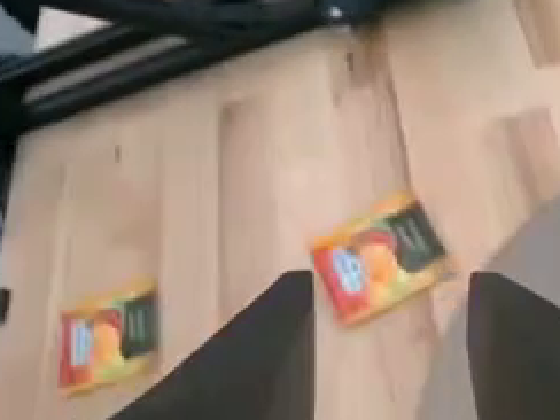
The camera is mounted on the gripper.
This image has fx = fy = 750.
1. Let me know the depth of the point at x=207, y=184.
Roughly 542 millimeters.
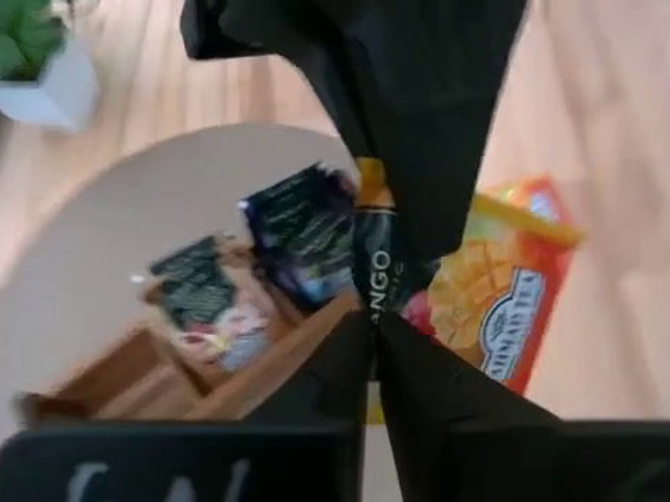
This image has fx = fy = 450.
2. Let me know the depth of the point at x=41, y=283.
Roughly 358 millimeters.
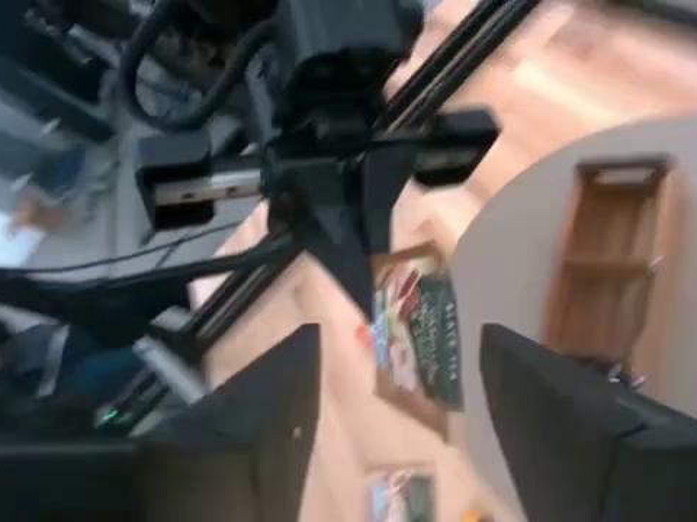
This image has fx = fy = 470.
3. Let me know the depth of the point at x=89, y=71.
Roughly 4354 millimeters.
